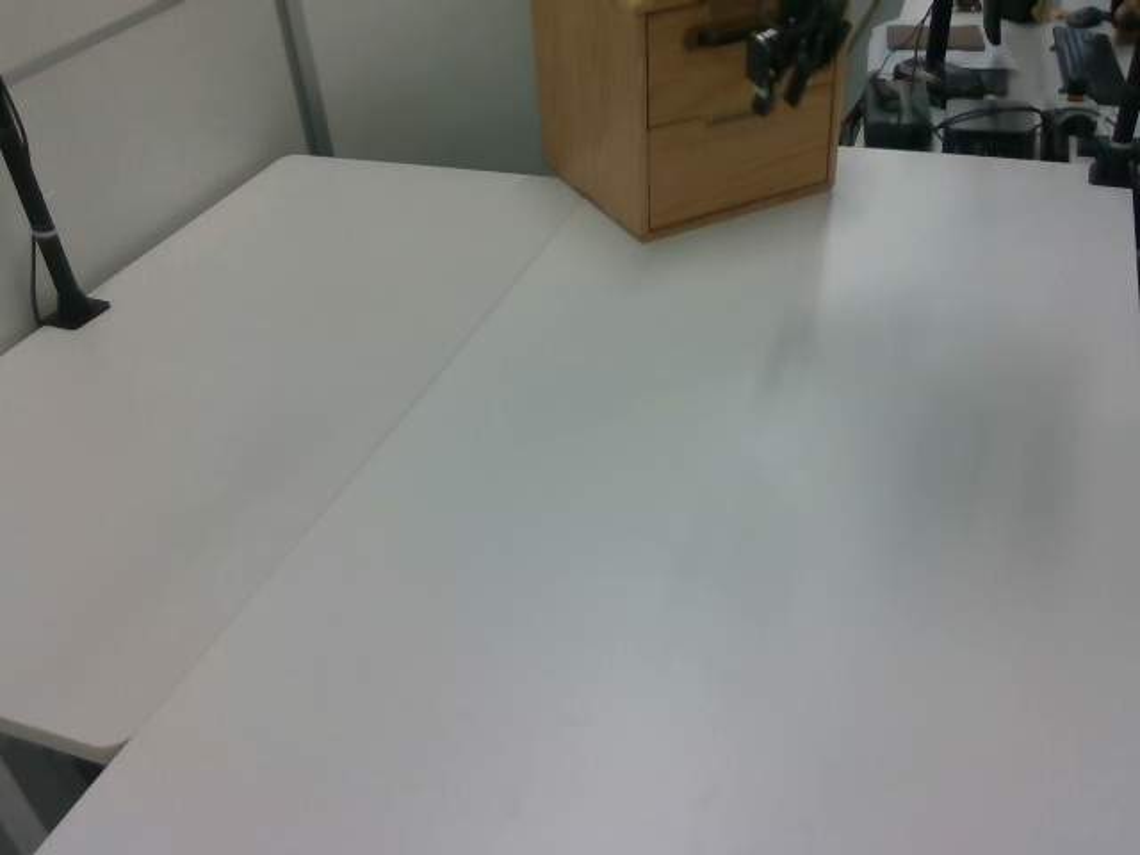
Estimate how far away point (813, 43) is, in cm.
121.5
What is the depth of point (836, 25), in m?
1.232
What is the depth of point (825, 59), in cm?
125.4
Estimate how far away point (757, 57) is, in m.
1.190
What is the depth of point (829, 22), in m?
1.165
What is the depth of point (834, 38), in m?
1.240
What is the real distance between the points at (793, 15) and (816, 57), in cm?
8.3
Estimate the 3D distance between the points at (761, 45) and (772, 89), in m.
0.071
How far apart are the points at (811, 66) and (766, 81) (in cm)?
6.9
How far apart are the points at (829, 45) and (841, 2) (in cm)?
9.4
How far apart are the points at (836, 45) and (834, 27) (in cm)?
2.1
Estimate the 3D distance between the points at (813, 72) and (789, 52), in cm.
6.6
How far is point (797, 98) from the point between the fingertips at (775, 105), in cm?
2.7
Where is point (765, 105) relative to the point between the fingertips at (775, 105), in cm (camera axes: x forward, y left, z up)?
-2.8, 1.8, -0.8
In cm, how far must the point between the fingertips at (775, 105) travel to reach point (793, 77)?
3.8
